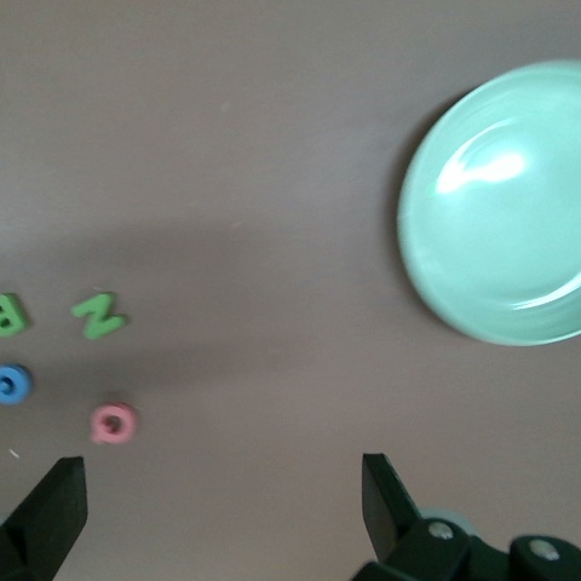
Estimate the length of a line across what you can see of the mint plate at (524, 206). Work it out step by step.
Actual size ≈ 19.8 cm
Opposite edges: (518, 68), (518, 345)
Apparent size = 345 - 68 = 277 px
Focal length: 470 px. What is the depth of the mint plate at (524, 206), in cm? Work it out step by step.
Depth = focal length × actual size / apparent size = 470 × 19.8 / 277 = 33.6 cm
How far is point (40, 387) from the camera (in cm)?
38.4
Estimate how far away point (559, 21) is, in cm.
33.1
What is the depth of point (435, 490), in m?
0.398
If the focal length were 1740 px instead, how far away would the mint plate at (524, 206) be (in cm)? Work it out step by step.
Depth = focal length × actual size / apparent size = 1740 × 19.8 / 277 = 124.4 cm
